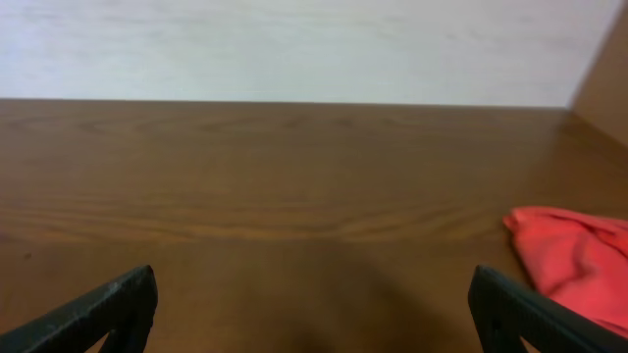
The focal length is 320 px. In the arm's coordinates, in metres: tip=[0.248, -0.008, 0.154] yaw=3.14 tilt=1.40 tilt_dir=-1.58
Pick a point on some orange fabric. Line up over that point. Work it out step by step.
Orange fabric: at (570, 243)
Where the gripper would land: below the picture
Gap right in the picture ~ 0.252 m
Gap up in the picture ~ 0.157 m
Picture right, in the arm's axes = (cos(yaw), sin(yaw)) = (cos(3.14), sin(3.14)) = (-1.000, 0.002)
Picture up, in the arm's axes = (-sin(yaw), cos(yaw)) = (-0.002, -1.000)
Move = gap right * picture right + gap up * picture up = 0.252 * (-1.000, 0.002) + 0.157 * (-0.002, -1.000) = (-0.252, -0.156) m
Target = tip + move = (0.248, -0.008) + (-0.252, -0.156) = (-0.004, -0.164) m
Distance to move = sqrt((-0.252)**2 + (-0.156)**2) = 0.296 m
Lined up before the move (within 0.02 m)? 0.296 >= 0.02, so no
